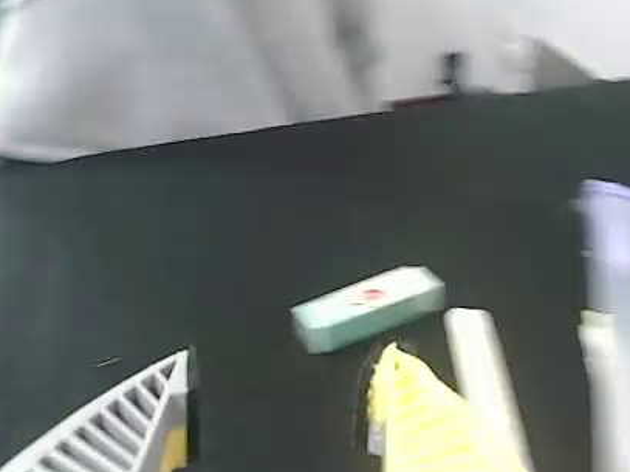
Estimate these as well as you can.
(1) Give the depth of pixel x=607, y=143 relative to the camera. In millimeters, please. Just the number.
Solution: 441
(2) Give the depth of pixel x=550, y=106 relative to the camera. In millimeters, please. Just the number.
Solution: 476
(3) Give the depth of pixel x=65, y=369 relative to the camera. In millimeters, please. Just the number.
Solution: 304
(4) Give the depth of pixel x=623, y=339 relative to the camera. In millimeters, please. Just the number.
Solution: 319
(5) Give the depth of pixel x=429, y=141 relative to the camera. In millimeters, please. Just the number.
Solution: 447
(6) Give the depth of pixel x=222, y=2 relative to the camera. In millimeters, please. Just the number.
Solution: 440
